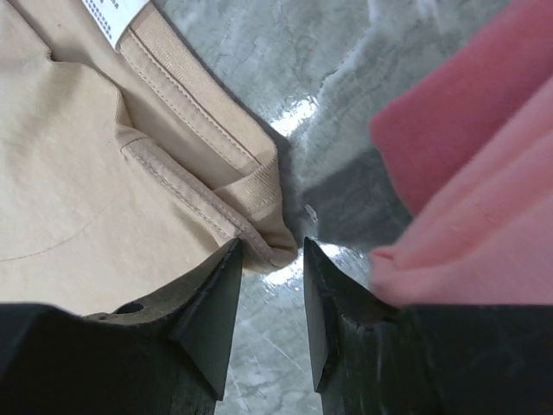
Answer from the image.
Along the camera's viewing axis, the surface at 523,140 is 7cm out.
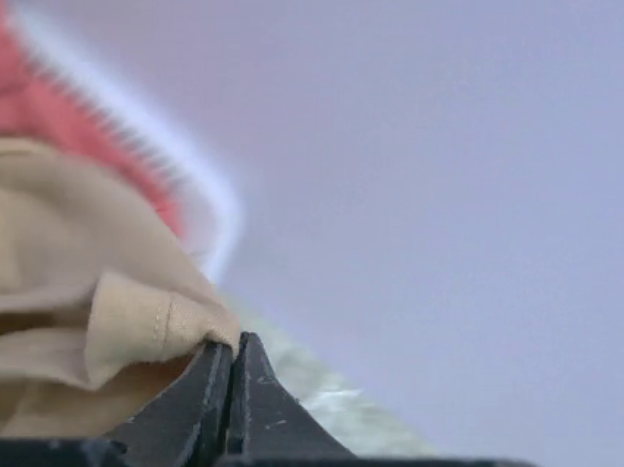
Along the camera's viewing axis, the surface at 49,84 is 37cm out.
